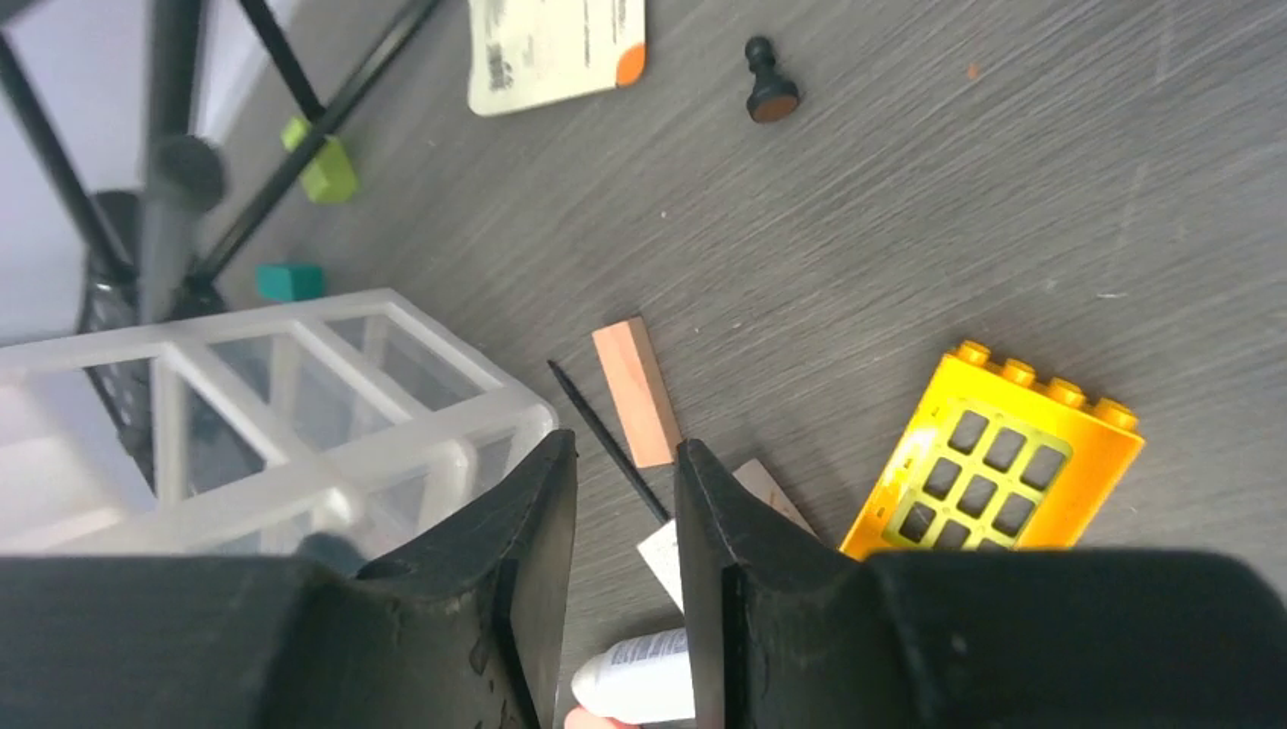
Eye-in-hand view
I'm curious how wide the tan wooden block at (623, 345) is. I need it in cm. Maybe 2.7 centimetres.
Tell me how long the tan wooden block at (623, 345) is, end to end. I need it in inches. I make the tan wooden block at (623, 345) about 2.9 inches.
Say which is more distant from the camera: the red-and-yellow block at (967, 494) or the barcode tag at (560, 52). It's the barcode tag.
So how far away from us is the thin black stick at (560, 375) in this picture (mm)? Estimated at 372 millimetres.
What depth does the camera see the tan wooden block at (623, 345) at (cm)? That's 33.0 centimetres.
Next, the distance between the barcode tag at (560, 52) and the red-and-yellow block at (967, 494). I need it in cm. I'd say 27.3 centimetres.
